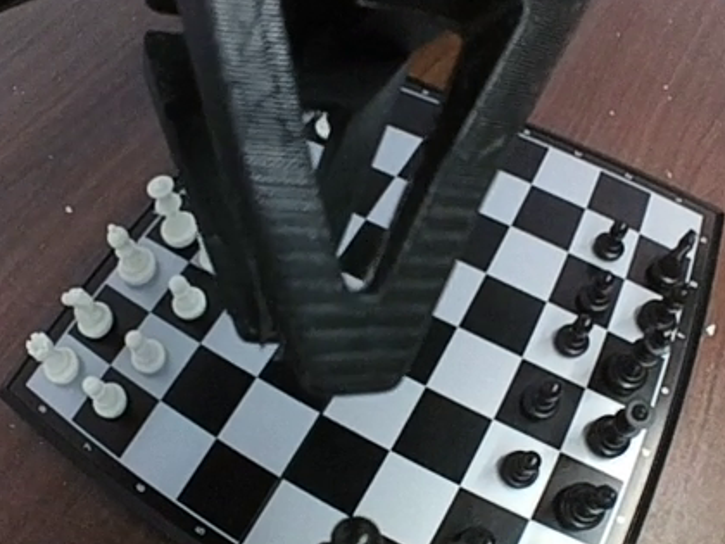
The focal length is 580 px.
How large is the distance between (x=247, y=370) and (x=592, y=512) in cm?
15.4

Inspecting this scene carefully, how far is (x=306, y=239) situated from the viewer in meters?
0.077

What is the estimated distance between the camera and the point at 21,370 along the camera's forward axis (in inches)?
9.71

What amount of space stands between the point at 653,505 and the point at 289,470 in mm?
161

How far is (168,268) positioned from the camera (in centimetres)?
27.4

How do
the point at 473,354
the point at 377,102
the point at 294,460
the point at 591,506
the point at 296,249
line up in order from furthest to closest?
the point at 473,354, the point at 294,460, the point at 591,506, the point at 377,102, the point at 296,249

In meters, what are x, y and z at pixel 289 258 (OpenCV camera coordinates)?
(-0.010, -0.002, 0.077)

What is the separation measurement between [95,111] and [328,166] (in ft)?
0.972

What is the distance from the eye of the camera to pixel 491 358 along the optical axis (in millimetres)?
246

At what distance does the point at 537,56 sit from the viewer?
0.262 feet

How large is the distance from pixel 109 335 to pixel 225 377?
0.063 metres

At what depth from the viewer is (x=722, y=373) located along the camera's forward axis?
0.835ft

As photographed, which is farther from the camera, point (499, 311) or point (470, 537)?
point (499, 311)

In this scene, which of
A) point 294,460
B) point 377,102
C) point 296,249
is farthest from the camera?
point 294,460

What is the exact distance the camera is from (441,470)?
22.2 centimetres

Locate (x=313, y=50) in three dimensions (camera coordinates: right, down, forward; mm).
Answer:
(-12, -54, 135)

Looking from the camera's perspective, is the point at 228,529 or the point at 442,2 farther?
the point at 228,529

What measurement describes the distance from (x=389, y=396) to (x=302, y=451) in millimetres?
43

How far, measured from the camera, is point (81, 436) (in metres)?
0.231

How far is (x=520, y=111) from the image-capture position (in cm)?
8.3

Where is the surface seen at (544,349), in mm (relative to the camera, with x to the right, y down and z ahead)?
(80, 34, 247)

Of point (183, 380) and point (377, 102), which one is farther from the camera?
point (183, 380)

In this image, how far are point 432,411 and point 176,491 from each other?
111mm
